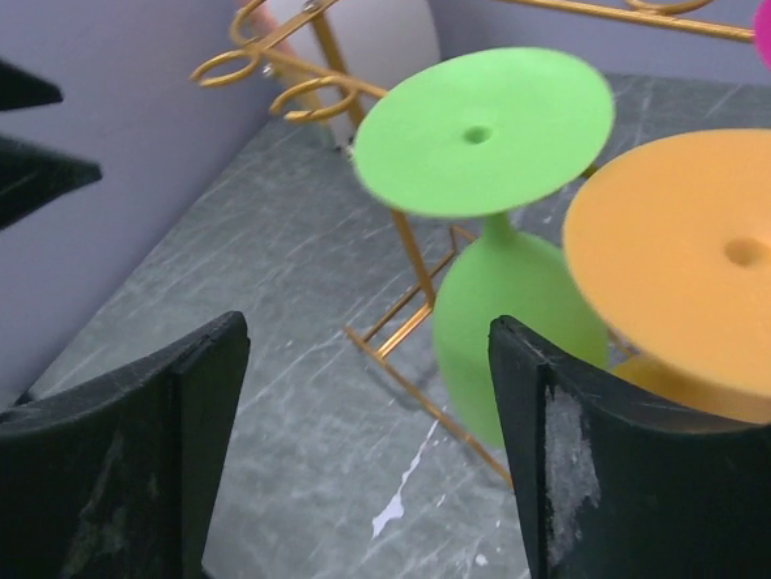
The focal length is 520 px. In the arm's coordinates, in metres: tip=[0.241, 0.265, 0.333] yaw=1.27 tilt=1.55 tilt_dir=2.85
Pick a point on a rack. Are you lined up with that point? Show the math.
Rack: at (255, 52)
Going straight down, the gripper lands at: (525, 532)
Error right in the image ≈ -0.061 m
Error up in the image ≈ 0.154 m
Image right, in the arm's axes = (cos(yaw), sin(yaw)) = (cos(1.27), sin(1.27)) = (0.296, 0.955)
Image up, in the arm's axes = (-sin(yaw), cos(yaw)) = (-0.955, 0.296)
Move = error right × image right + error up × image up = -0.061 × (0.296, 0.955) + 0.154 × (-0.955, 0.296) = (-0.165, -0.013) m
Goal = tip + move = (0.241, 0.265) + (-0.165, -0.013) = (0.076, 0.252) m
Distance to move = √((-0.165)² + (-0.013)²) = 0.166 m
Lined up (within 0.02 m)? 0.166 ≥ 0.02, so no
